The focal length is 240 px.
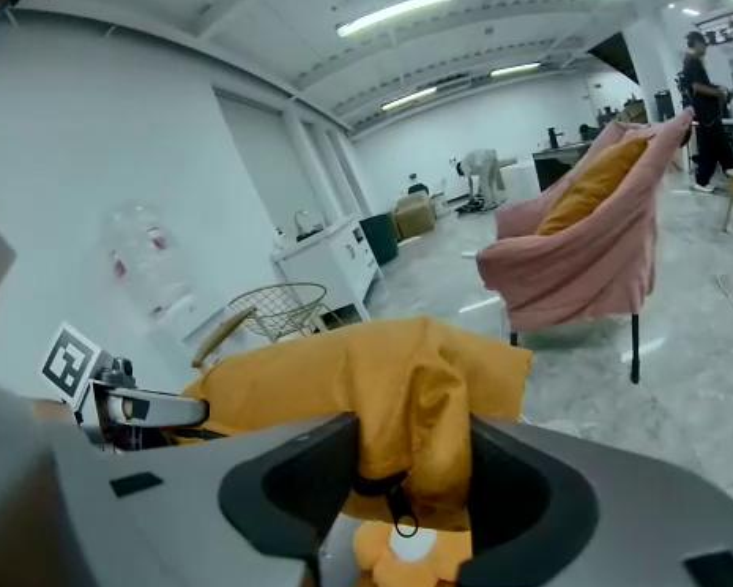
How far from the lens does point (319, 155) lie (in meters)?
3.805

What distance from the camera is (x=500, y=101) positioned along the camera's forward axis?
3715 mm

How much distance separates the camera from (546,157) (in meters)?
1.580

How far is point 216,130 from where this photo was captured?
159.4 cm

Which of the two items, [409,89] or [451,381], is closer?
[451,381]

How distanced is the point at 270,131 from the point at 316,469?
141.39 inches

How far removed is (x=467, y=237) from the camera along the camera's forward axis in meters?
2.764

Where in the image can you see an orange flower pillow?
[409, 568]

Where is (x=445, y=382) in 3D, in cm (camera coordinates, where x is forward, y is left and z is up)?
(9.5, -3.3, -3.9)

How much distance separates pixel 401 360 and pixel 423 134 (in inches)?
226.64

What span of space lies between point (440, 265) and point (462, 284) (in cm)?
60.4

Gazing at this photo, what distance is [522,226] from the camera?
0.898 meters

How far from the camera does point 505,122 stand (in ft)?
12.715

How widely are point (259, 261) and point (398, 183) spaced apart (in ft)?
14.008

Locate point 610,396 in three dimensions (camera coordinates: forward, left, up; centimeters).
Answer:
(51.0, -80.7, -36.1)

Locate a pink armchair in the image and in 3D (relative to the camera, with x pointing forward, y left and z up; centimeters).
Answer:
(585, 242), at (42.7, -53.0, 13.0)

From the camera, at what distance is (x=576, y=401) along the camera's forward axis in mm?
587

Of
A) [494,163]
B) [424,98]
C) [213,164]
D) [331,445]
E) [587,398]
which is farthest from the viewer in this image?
[424,98]

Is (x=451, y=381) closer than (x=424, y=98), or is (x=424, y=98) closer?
(x=451, y=381)
